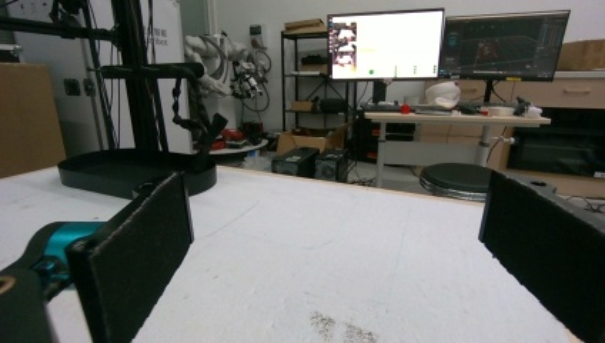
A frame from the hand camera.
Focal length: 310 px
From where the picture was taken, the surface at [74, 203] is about 17.5 inches away.
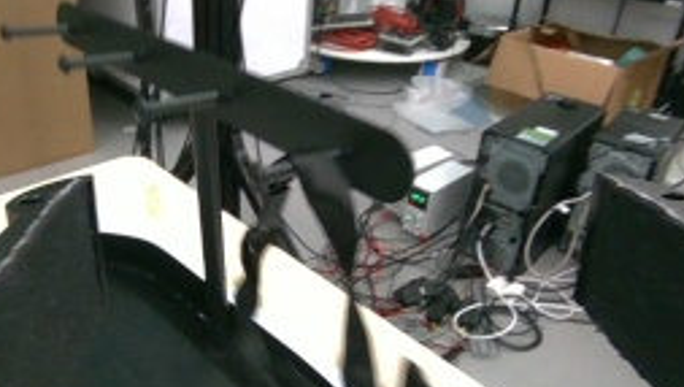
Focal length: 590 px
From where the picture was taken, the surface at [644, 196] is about 3.5 inches away.
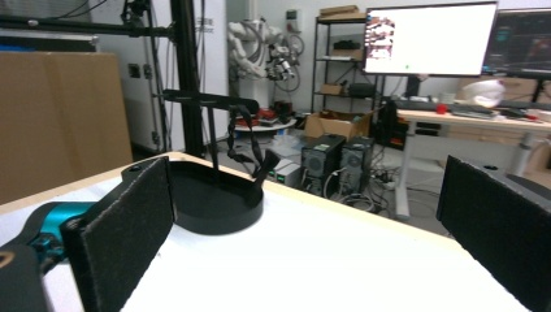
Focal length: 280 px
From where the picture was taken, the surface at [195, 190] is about 22.6 inches away.
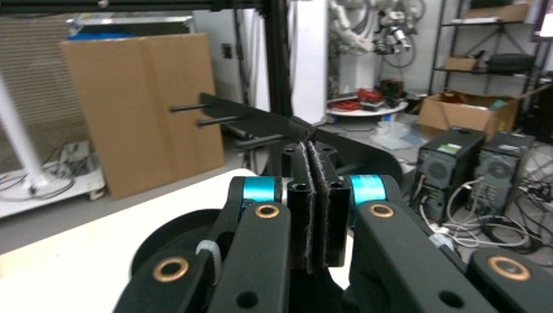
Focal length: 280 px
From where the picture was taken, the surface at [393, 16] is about 102.4 inches away.
